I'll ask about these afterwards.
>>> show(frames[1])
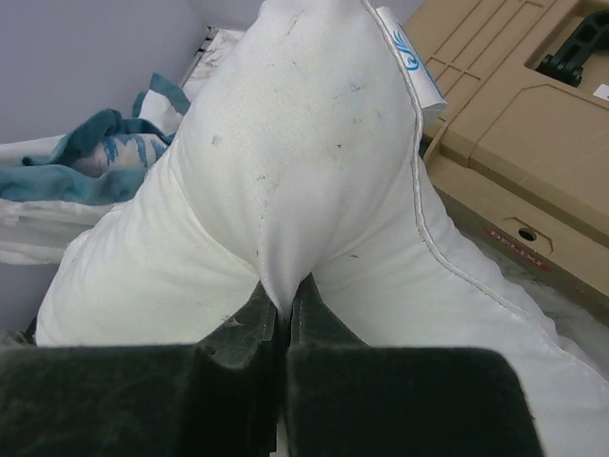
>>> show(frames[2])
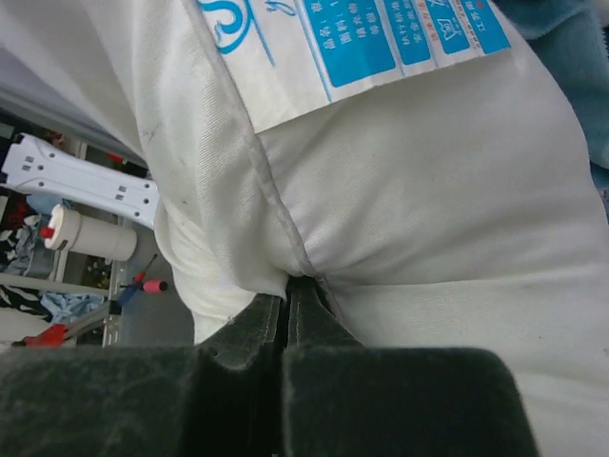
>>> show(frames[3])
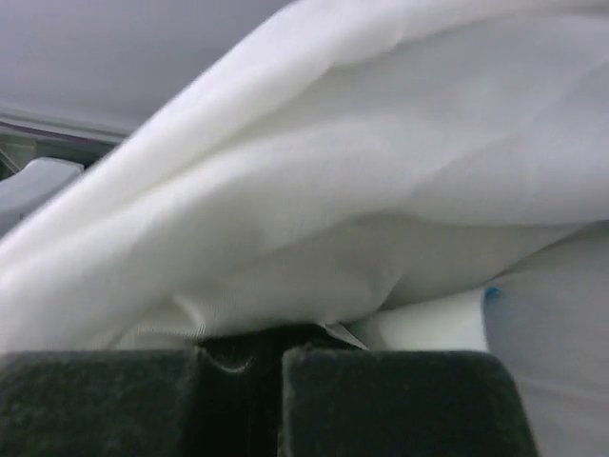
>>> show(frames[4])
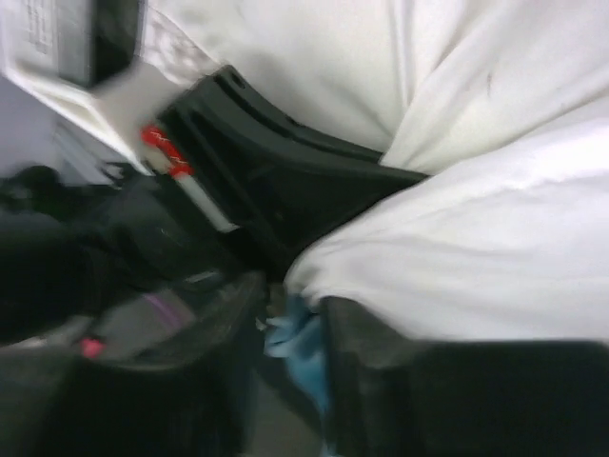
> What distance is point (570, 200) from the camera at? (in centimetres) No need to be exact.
Around 14cm.
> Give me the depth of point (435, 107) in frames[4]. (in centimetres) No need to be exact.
About 15cm.
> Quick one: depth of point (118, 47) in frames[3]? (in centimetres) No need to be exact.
Around 49cm.
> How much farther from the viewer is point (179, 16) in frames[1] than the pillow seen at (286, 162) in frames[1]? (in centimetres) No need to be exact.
It's 63cm deeper.
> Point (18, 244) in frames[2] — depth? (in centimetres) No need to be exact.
Maybe 180cm.
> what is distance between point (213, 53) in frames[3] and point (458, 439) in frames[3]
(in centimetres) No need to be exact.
Close to 57cm.
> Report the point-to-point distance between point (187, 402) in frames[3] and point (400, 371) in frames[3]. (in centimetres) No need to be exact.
Approximately 2cm.
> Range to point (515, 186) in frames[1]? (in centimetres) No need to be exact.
About 30cm from the camera.
